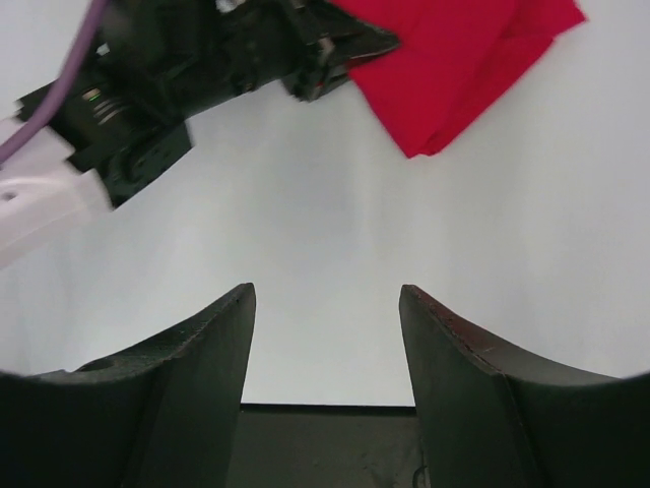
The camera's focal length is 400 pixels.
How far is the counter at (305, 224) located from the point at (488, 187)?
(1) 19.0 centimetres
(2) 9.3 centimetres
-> (1)
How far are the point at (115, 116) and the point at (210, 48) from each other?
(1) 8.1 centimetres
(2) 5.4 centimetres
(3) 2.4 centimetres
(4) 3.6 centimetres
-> (1)
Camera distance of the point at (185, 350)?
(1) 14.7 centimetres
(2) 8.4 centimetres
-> (2)
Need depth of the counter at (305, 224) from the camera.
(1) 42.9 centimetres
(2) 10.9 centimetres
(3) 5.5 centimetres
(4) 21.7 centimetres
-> (1)
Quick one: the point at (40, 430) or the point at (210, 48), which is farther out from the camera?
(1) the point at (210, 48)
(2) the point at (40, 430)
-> (1)
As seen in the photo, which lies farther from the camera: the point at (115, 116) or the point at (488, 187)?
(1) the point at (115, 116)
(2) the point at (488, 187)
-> (2)
